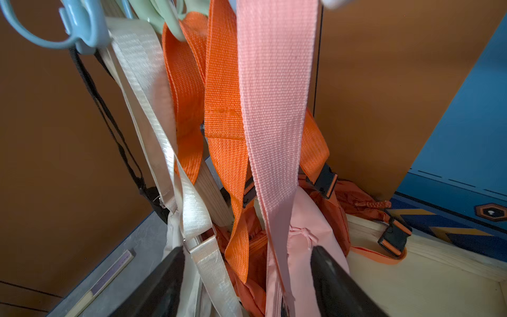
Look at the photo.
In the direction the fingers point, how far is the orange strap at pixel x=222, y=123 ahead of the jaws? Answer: 0.075 meters
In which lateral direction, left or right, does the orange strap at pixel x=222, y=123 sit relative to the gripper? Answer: Left
